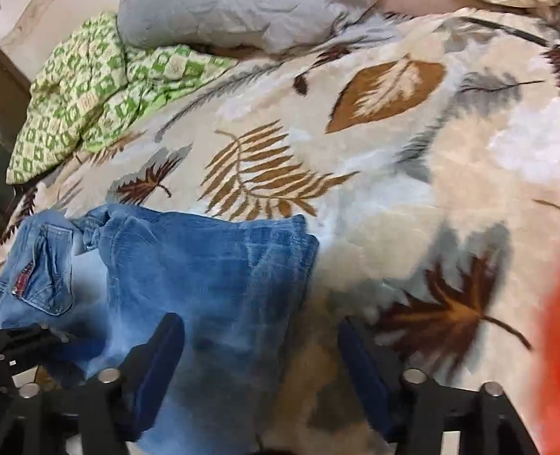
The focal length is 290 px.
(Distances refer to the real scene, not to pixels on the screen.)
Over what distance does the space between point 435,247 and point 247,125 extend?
0.814ft

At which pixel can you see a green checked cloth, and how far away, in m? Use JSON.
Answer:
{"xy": [101, 90], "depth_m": 0.449}

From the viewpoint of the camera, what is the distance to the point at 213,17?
371 mm

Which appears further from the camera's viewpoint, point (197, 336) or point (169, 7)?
point (169, 7)

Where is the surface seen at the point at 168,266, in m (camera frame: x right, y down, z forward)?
(-0.070, 0.024, 0.174)

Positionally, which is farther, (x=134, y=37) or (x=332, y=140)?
(x=134, y=37)

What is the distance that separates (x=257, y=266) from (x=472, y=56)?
358mm

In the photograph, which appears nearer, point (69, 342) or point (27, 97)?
point (69, 342)

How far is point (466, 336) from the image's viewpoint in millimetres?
134

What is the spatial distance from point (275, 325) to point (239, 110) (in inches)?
11.57

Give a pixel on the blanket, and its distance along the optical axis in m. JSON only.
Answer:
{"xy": [419, 189], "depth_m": 0.159}

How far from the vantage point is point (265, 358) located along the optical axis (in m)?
0.135

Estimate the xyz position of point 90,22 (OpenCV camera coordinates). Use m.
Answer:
(-0.506, -0.580, 0.529)

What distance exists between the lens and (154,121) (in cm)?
44.9

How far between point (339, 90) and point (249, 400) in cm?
31.0

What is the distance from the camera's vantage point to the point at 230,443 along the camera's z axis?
11.7 cm

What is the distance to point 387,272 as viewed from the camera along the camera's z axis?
152 mm

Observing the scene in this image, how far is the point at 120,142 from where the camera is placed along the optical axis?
18.13 inches

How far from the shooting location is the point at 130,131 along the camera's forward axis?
1.532ft

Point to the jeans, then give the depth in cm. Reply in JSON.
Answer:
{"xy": [205, 275], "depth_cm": 16.4}
